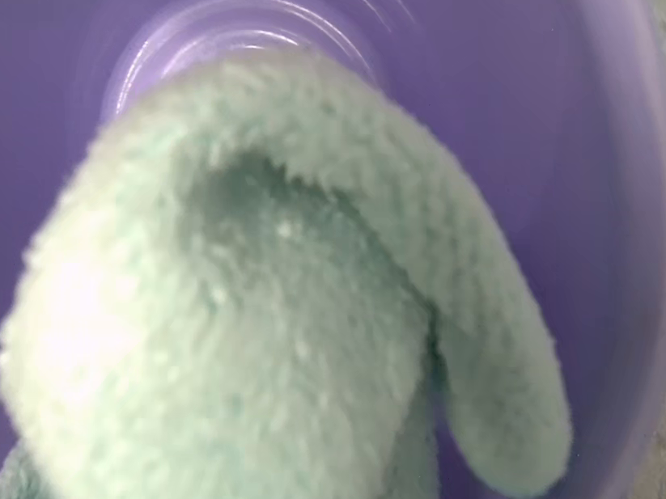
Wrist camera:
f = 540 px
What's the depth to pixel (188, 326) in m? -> 0.053 meters
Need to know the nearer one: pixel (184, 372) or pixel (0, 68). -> pixel (184, 372)
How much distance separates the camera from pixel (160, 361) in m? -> 0.053 meters
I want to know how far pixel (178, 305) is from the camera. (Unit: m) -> 0.053 meters
